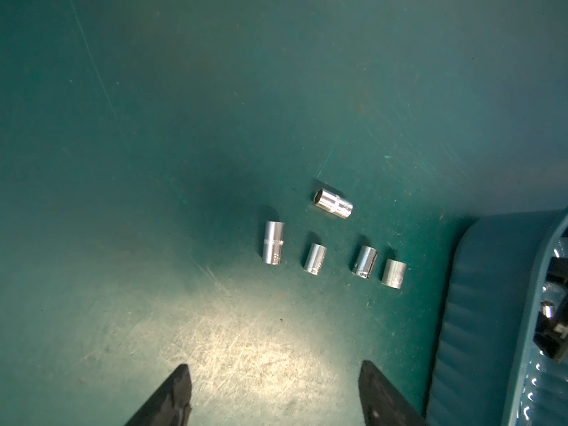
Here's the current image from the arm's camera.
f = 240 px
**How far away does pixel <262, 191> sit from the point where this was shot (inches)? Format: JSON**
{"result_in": 6.0}

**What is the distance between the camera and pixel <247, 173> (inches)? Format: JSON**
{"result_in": 5.9}

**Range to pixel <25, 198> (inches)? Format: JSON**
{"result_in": 4.6}

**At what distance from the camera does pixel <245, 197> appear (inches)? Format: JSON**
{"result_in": 5.9}

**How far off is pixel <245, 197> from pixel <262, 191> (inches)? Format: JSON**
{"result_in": 0.5}

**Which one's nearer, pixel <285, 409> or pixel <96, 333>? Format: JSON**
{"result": "pixel <96, 333>"}

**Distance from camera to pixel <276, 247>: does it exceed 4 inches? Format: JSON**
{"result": true}

